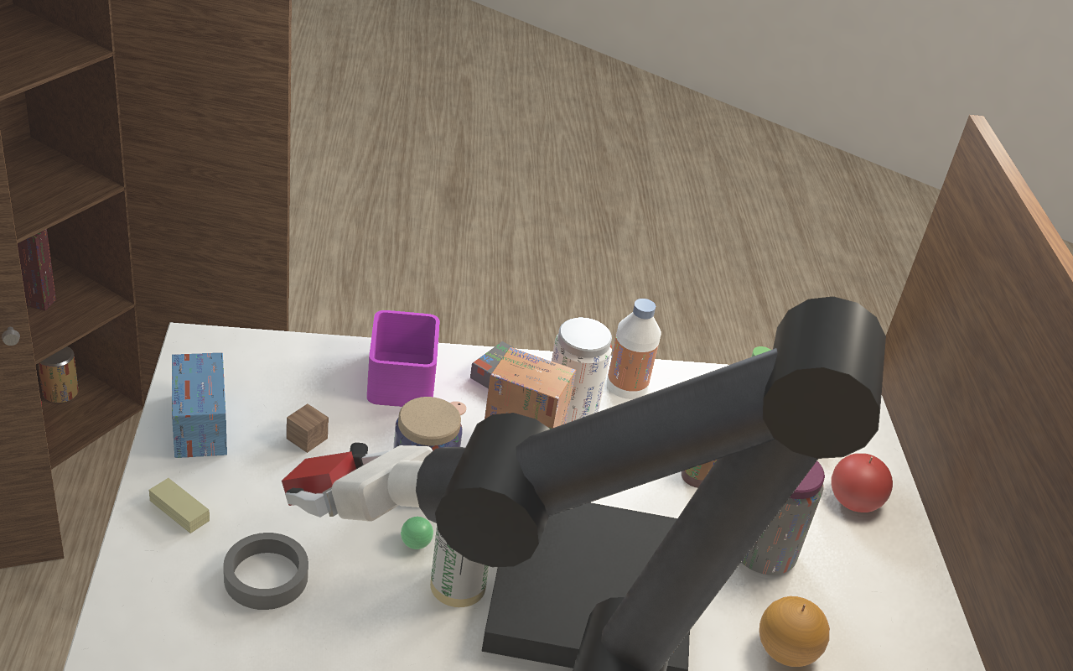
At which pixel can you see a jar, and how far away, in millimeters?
[588,360], 1705 millimeters

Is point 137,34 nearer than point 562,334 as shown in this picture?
No

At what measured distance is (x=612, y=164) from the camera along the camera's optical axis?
3.873 m

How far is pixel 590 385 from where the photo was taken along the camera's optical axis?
1732mm

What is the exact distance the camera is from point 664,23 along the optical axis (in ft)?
14.028

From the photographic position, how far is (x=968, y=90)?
3.811 meters

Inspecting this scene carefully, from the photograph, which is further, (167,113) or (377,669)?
(167,113)

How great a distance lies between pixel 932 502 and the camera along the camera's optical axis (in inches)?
67.53

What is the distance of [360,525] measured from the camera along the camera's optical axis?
1.586 metres

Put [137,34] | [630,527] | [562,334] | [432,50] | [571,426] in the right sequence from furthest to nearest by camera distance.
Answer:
1. [432,50]
2. [137,34]
3. [562,334]
4. [630,527]
5. [571,426]

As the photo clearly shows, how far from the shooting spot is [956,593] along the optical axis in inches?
63.88

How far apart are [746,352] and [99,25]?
1.728 meters

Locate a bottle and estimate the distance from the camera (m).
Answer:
(634,351), 1.787 m

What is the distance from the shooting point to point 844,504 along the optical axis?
1698 millimetres

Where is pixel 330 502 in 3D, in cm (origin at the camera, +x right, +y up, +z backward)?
(-18.4, -14.9, -114.0)

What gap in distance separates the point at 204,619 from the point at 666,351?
1897 mm

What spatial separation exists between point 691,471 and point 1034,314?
480 mm

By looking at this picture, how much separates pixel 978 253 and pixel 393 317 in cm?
79.3

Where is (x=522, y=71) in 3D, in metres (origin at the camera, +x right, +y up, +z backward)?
(-0.046, 0.884, -4.281)
